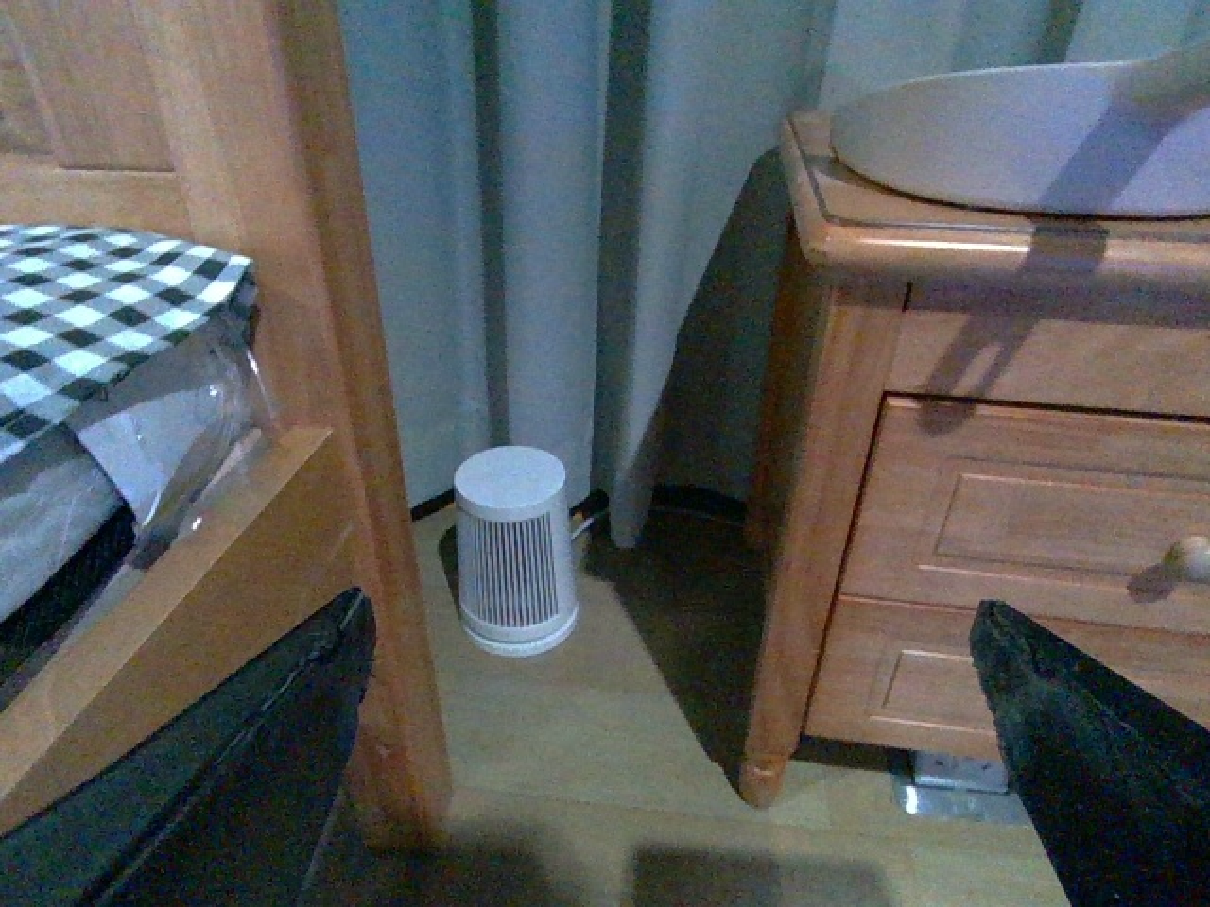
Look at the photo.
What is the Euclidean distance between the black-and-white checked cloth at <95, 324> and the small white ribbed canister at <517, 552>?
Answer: around 52.4 centimeters
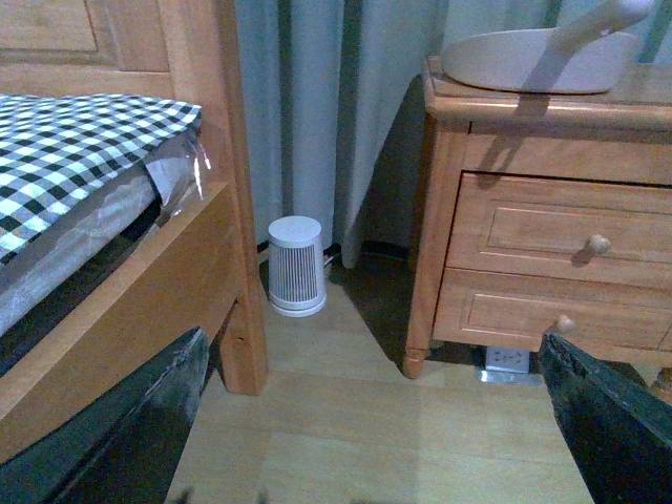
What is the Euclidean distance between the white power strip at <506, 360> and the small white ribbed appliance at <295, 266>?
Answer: around 44.5 centimeters
